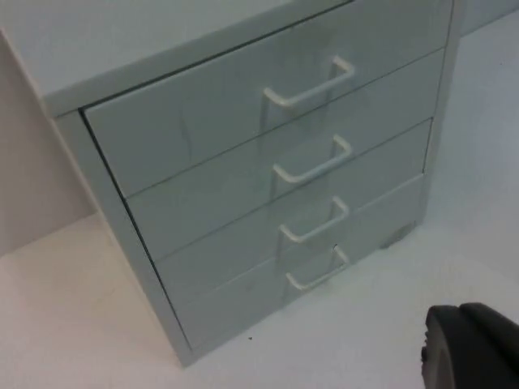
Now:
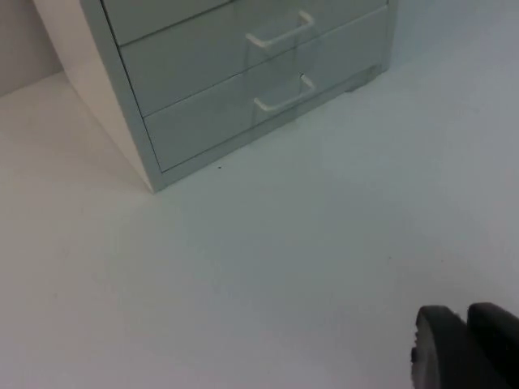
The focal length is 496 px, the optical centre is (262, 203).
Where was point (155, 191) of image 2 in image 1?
[184, 366]
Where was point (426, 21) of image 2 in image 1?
[461, 163]
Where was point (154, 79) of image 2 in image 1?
[187, 278]
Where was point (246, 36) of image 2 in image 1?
[280, 226]
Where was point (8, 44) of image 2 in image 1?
[45, 196]
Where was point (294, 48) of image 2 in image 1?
[328, 225]
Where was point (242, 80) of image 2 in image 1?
[274, 261]
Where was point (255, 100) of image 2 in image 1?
[286, 274]
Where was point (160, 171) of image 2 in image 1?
[190, 348]
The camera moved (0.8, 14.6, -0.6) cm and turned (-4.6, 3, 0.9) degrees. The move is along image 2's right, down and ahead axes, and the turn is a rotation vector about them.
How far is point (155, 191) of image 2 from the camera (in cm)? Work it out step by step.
Same point in image 1: (184, 366)
Lens distortion: small
With the camera's turn undone = (184, 366) rotated by (4.6, -3, -0.9) degrees = (161, 326)
Disparity in y = 326 - 191 = 135 px
Pixels from centre = 326 - 203 = 123 px
Depth = (focal length * move down - pixels from centre * move ahead) / disparity = (496 * 14.6 - 123 * (-0.6)) / 135 = (7241.6 - (-73.8)) / 135 = 7315.4 / 135 = 54.2 cm
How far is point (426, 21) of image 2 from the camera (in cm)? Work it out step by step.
Same point in image 1: (461, 163)
Lens distortion: small
With the camera's turn undone = (461, 163) rotated by (4.6, -3, -0.9) degrees = (432, 121)
Disparity in y = 121 - 21 = 100 px
Pixels from centre = 121 - 203 = -82 px
Depth = (focal length * move down - pixels from centre * move ahead) / disparity = (496 * 14.6 - (-82) * (-0.6)) / 100 = (7241.6 - 49.2) / 100 = 7192.4 / 100 = 71.9 cm
